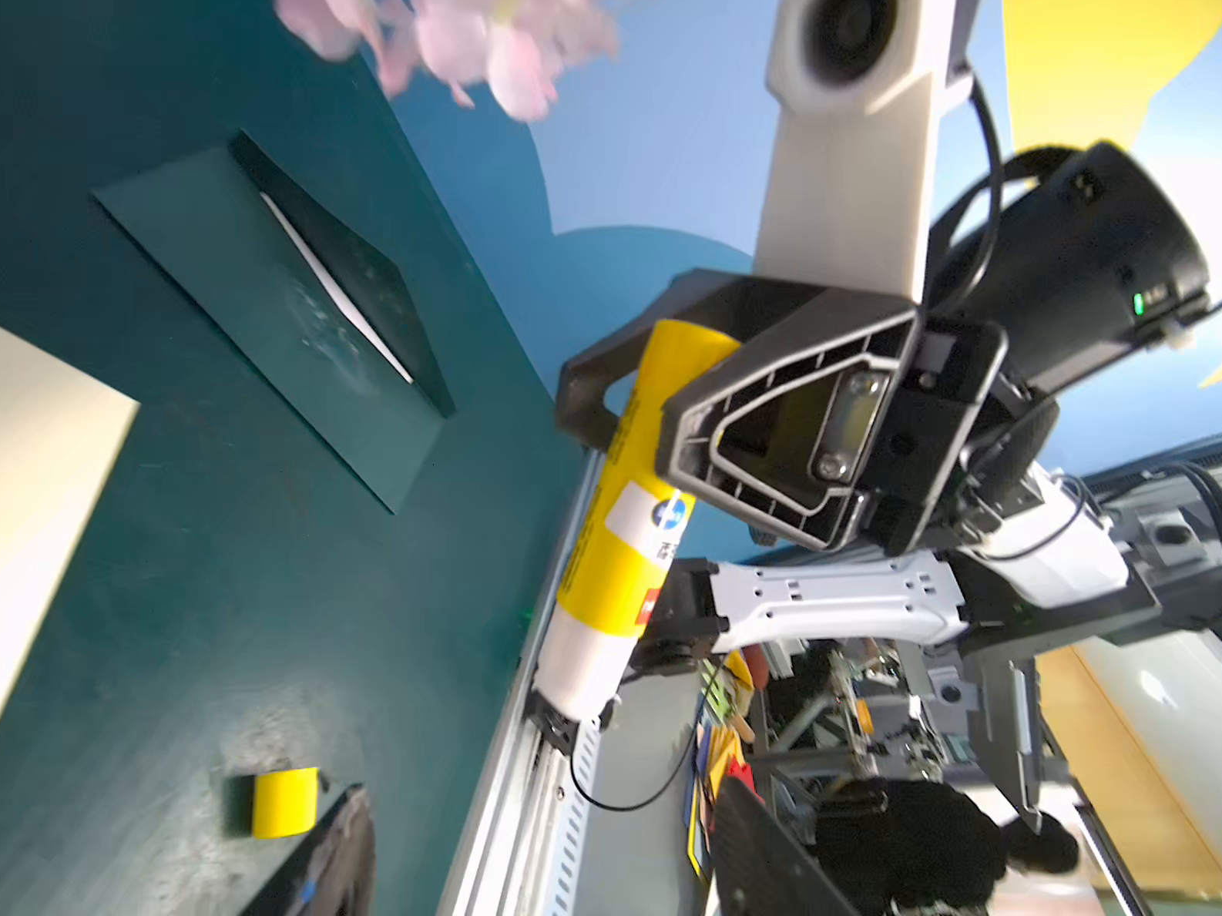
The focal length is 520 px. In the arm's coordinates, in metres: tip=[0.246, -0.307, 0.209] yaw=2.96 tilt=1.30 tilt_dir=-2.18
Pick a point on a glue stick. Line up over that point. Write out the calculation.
Glue stick: at (619, 545)
Going straight down, the gripper lands at: (92, 827)
Error right in the image ≈ 0.014 m
Error up in the image ≈ 0.048 m
Image right, in the arm's axes = (cos(yaw), sin(yaw)) = (cos(2.96), sin(2.96)) = (-0.984, 0.181)
Image up, in the arm's axes = (-sin(yaw), cos(yaw)) = (-0.181, -0.984)
Move = error right * image right + error up * image up = 0.014 * (-0.984, 0.181) + 0.048 * (-0.181, -0.984) = (-0.022, -0.045) m
New position = tip + move = (0.246, -0.307) + (-0.022, -0.045) = (0.224, -0.352) m
Length of the move = sqrt((-0.022)^2 + (-0.045)^2) = 0.050 m
Already lined up (within 0.02 m)? 0.050 >= 0.02, so no
